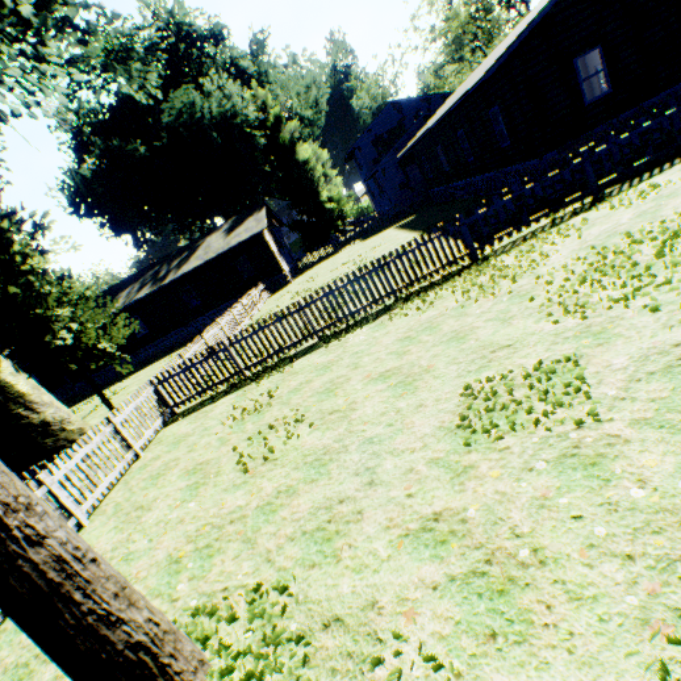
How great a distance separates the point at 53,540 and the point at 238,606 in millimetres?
1913

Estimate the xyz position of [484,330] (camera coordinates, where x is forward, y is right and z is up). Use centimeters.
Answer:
(711, 247, 15)

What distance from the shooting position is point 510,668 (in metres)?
2.37

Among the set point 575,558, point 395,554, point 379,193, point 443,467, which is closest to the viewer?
point 575,558

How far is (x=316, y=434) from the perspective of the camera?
264 inches

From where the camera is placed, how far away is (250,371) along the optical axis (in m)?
12.7

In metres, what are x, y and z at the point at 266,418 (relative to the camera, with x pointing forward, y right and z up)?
(8.57, -1.50, -1.62)

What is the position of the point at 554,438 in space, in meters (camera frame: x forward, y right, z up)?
(3.95, 2.09, -0.96)

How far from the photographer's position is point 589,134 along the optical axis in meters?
15.9

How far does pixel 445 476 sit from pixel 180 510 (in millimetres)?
4561

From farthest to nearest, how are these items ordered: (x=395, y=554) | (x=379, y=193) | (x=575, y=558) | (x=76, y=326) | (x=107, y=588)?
(x=379, y=193) > (x=76, y=326) > (x=395, y=554) > (x=107, y=588) > (x=575, y=558)

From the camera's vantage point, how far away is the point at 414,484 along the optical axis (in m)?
4.37

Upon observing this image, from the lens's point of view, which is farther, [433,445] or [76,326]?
[76,326]

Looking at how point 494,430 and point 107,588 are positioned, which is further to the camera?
point 494,430

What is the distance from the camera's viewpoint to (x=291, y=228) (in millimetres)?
40588

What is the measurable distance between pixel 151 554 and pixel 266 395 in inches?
182

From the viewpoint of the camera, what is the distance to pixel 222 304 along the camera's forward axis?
34337mm

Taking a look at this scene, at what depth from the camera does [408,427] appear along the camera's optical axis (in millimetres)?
5486

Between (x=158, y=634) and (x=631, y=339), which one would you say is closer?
(x=158, y=634)

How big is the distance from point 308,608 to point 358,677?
0.89m

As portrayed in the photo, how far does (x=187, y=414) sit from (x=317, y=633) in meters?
9.81

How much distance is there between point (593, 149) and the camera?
36.5 ft

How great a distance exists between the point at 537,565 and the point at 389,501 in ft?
5.62
